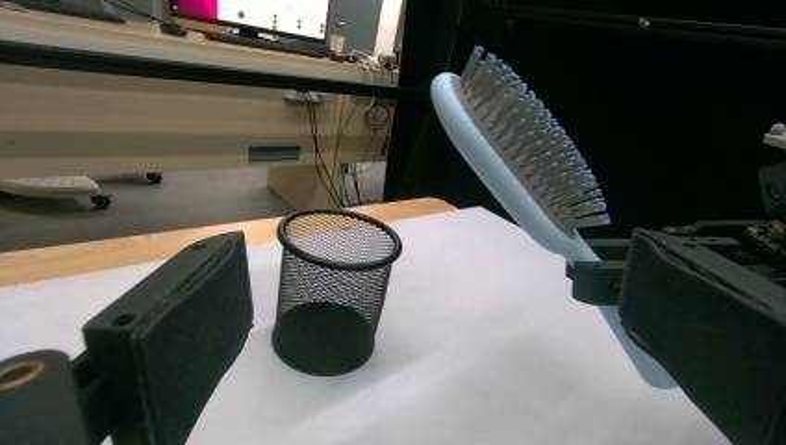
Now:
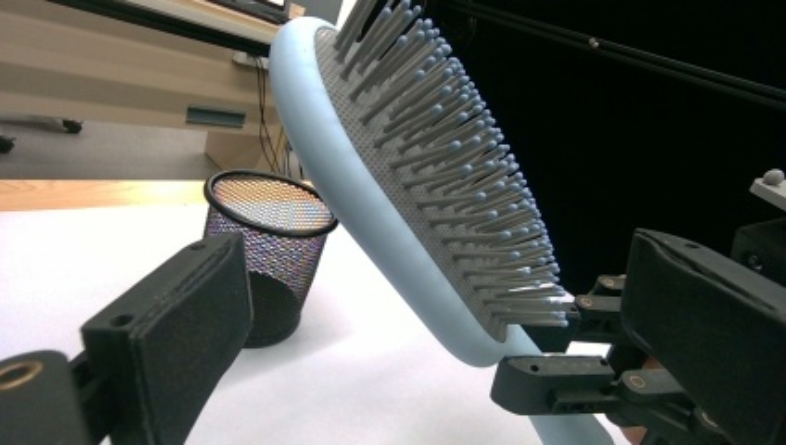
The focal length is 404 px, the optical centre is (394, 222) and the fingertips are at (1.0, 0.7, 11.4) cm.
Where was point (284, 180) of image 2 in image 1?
[347, 214]
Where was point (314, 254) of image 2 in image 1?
[381, 284]
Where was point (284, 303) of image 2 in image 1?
[359, 330]
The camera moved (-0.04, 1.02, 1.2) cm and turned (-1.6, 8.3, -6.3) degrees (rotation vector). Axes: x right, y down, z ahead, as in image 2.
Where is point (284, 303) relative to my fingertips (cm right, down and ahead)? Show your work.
Match in image 1: (359, 330)
Lens distortion: small, but the shift is too small to rely on once the turn is undone
Depth by eye ≈ 27.8 cm
Right of the camera = (x - centre x) × depth / focal length = (284 - 394) × 27.8 / 404 = -7.6 cm
Down from the camera = (y - centre y) × depth / focal length = (303 - 222) × 27.8 / 404 = 5.6 cm
Offset = (right, down, depth) - fingertips = (-7.6, 5.6, 27.8) - (1.0, 0.7, 11.4) = (-8.6, 4.9, 16.4) cm
If I closed now, would that point be between the fingertips? no
